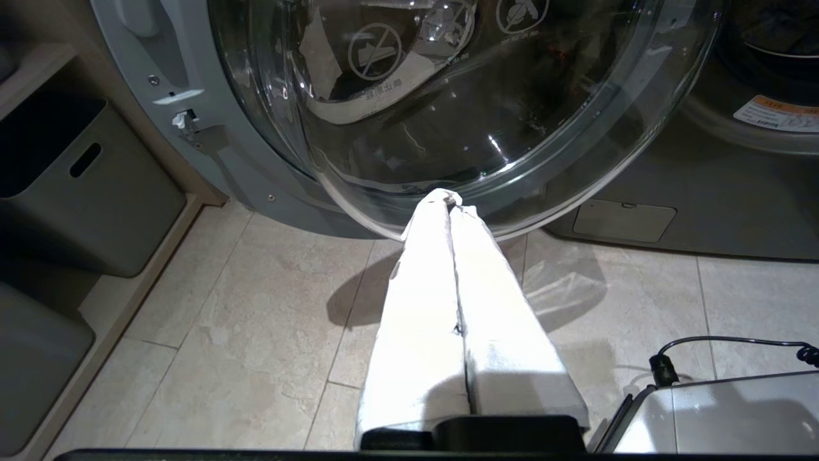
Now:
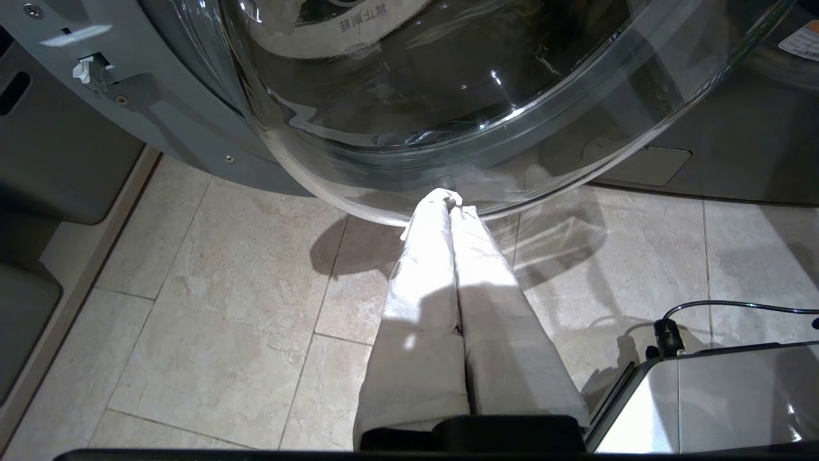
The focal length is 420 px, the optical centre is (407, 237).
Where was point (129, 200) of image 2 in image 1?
[164, 257]
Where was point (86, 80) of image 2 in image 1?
[181, 126]
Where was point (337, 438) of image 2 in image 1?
out of view
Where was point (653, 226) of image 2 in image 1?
[651, 281]
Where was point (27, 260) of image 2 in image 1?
[67, 309]
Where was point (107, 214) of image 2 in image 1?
[144, 268]
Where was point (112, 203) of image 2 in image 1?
[149, 258]
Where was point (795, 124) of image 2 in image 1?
[762, 183]
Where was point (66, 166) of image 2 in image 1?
[116, 223]
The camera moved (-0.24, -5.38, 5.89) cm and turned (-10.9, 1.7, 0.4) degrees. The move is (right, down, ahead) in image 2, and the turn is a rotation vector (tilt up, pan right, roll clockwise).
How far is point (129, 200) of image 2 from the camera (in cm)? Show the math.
Match in image 1: (164, 257)
Lens distortion: small
With the camera's turn undone = (164, 257) rotated by (10.9, -1.7, -0.4) degrees = (145, 178)
Shift in y = 178 - 200 = -22 px
Pixels from centre = 178 - 237 = -59 px
Depth = (focal length * move down - pixels from centre * move ahead) / shift = (420 * (-5.38) - (-59) * 5.89) / (-22) = (-2259.6 - (-347.51)) / (-22) = -1912.09 / (-22) = 86.9 cm
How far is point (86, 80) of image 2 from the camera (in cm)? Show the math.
Match in image 1: (181, 126)
Lens distortion: small
With the camera's turn undone = (181, 126) rotated by (10.9, -1.7, -0.4) degrees = (146, 34)
Shift in x = 146 - 86 = 60 px
Pixels from centre = 146 - 407 = -261 px
Depth = (focal length * move right - pixels from centre * move ahead) / shift = (420 * (-0.24) - (-261) * 5.89) / 60 = (-100.8 - (-1537.29)) / 60 = 1436.49 / 60 = 23.9 cm
